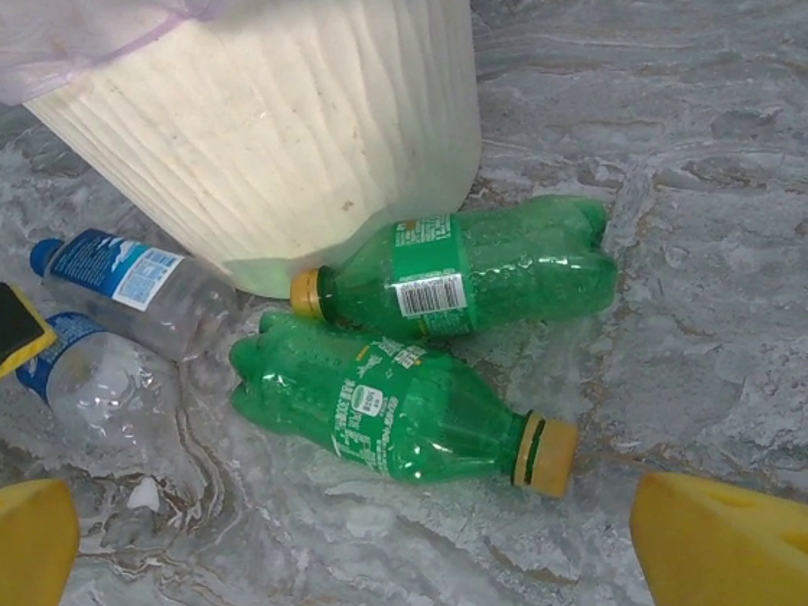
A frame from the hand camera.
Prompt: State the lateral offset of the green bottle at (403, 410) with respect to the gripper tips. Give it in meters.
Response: The lateral offset of the green bottle at (403, 410) from the gripper fingertips is 0.021m right.

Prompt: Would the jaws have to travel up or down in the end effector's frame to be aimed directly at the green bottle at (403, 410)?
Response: In gripper coordinates, pointing straight at the green bottle at (403, 410) requires the gripper to move down.

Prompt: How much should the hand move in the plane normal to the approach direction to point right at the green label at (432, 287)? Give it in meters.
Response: The alignment correction needed for the green label at (432, 287) in gripper coordinates is 0.038m right and 0.038m down.

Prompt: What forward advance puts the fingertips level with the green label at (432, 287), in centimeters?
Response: Measured along the approach axis, the fingertips are short of the green label at (432, 287) by 16.9cm.

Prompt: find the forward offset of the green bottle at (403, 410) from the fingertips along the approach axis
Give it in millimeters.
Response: Along the gripper's pointing direction, the green bottle at (403, 410) lies ahead of the fingertips by 117mm.

